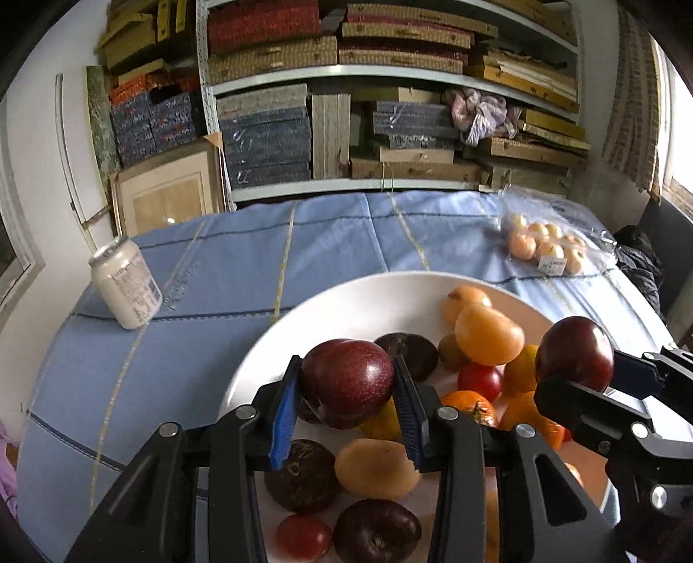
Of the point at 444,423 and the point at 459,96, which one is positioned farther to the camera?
the point at 459,96

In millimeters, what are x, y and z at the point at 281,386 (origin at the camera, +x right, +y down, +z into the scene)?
(-25, 34, 92)

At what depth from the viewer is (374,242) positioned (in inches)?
12.76

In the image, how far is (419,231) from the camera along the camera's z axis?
0.34 metres

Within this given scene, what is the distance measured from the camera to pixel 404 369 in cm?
10.4

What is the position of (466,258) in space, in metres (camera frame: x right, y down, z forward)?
(0.141, -0.043, 0.295)

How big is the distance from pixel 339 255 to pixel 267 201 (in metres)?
1.01

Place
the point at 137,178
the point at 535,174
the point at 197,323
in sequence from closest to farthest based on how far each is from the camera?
the point at 197,323
the point at 137,178
the point at 535,174

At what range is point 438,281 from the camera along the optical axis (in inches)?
8.49

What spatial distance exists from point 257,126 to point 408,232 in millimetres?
979

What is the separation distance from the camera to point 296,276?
0.917 ft

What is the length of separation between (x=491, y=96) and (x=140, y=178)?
1.67 meters

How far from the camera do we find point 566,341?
78 millimetres

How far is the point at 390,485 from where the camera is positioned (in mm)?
96

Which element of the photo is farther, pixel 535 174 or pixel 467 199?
pixel 535 174

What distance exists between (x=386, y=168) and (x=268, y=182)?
0.53 metres

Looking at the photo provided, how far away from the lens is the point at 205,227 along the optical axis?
382 millimetres

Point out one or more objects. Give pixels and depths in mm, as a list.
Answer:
- white bowl (347, 303): 205 mm
- dark red plum (347, 377): 95 mm
- white can (126, 286): 195 mm
